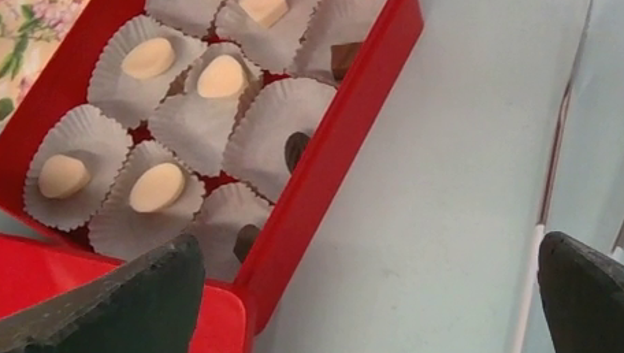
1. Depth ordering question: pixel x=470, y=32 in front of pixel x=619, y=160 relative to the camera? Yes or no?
no
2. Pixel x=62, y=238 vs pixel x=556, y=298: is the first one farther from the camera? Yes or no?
yes
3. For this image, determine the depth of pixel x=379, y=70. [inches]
14 in
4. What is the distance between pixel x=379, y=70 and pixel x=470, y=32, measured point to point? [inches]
3 in
